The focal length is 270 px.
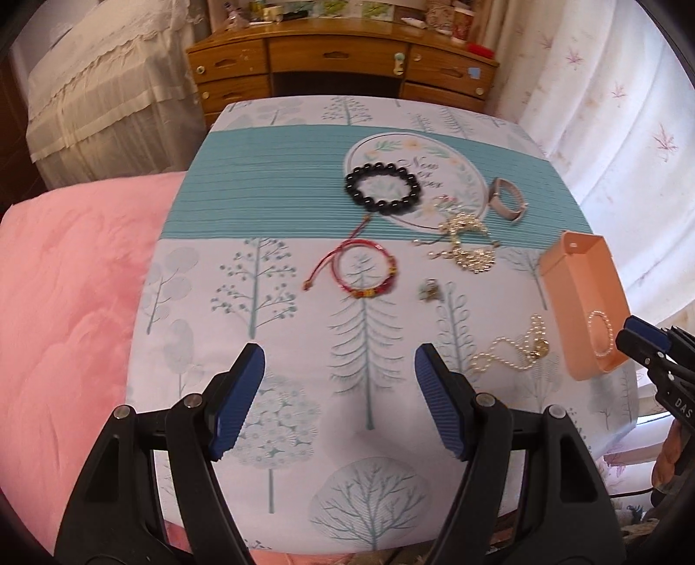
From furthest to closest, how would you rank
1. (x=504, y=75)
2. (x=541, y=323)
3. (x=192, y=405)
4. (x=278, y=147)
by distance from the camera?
(x=504, y=75) → (x=278, y=147) → (x=541, y=323) → (x=192, y=405)

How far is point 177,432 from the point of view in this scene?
0.06m

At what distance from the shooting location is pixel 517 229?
0.29 metres

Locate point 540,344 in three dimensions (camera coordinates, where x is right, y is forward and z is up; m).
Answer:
(0.211, 0.216, -0.075)

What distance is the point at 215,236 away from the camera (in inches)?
10.72

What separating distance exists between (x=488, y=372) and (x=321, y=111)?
1.505ft

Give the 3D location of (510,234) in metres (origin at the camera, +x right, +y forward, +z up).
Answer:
(0.218, 0.289, 0.050)

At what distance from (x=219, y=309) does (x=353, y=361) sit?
133 millimetres

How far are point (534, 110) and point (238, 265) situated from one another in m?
0.85

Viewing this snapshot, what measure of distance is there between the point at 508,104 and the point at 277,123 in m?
0.79

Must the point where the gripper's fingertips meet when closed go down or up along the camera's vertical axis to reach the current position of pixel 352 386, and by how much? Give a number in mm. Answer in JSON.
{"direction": "down", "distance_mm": 58}

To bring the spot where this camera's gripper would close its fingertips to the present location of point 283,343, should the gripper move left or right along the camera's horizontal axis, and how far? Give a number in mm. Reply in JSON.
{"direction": "left", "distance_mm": 49}

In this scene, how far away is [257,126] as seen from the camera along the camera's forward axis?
38.1cm

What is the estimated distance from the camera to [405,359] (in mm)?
216

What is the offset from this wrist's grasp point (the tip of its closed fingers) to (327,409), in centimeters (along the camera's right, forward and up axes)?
(-1.0, 6.5, -7.5)

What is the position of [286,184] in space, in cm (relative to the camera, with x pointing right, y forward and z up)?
(-6.6, 31.1, 11.0)

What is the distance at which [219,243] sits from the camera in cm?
26.8

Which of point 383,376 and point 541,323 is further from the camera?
point 541,323

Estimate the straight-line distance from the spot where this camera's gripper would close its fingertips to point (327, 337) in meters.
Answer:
0.10

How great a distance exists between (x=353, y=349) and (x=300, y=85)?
1.00 meters

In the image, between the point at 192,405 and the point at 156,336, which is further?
the point at 156,336

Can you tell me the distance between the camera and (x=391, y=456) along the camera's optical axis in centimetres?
17.6

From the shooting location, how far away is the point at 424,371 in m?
0.10

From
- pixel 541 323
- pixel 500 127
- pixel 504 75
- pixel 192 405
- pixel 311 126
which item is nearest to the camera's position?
pixel 192 405

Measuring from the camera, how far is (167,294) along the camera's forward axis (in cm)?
23.7

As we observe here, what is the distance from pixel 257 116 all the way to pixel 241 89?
668mm

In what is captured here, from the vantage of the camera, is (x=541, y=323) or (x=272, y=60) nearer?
(x=541, y=323)
